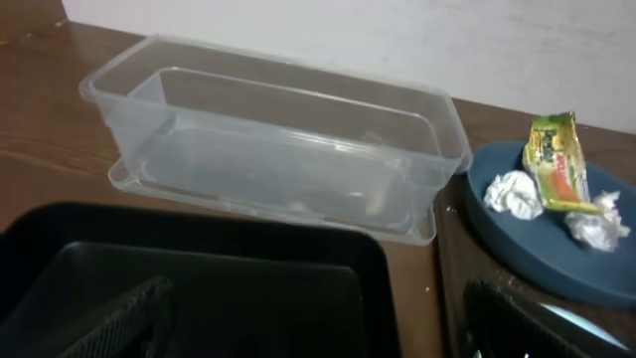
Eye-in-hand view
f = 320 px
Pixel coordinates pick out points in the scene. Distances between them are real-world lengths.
<question>Tell me the distance between the point at (x=468, y=197) and the point at (x=314, y=268). Reply in plain English.</question>
<answer>Around 17.1 centimeters, point to point.</answer>
<question>Please verify whether the lens is less than 61 centimeters from the point at (x=298, y=151). Answer yes or no.</question>
<answer>yes</answer>
<question>What distance is there between the point at (x=60, y=211) and the point at (x=289, y=118)? Reply in plain English.</question>
<answer>The distance is about 23.7 centimeters.</answer>
